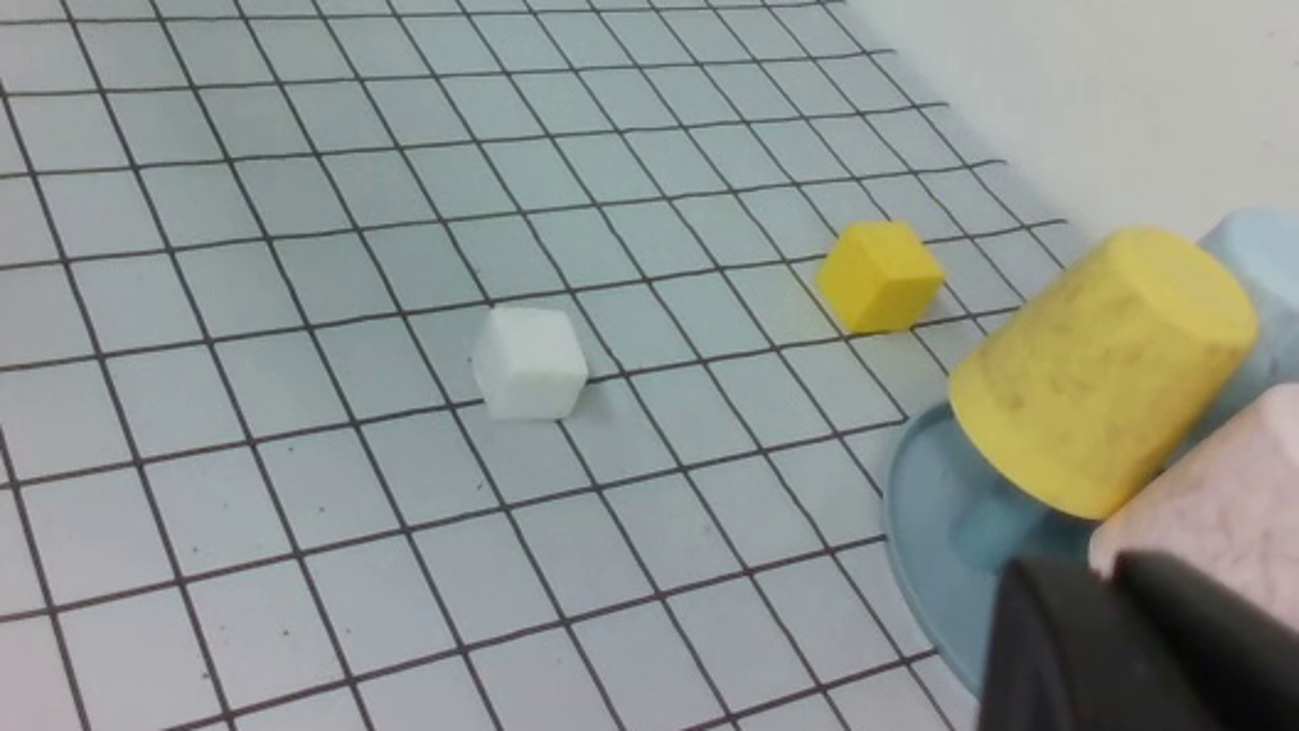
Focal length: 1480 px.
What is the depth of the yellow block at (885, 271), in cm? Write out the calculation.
True span ≈ 4.7 cm
Edges: (834, 310), (922, 244)
Span in the image = √((922 − 834)² + (310 − 244)²) = 110 px
Depth = focal length × true span ÷ span in the image = 1480 × 4.7 ÷ 110 = 63.2 cm
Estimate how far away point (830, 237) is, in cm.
68.7
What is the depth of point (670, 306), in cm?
62.1
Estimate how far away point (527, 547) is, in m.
0.514
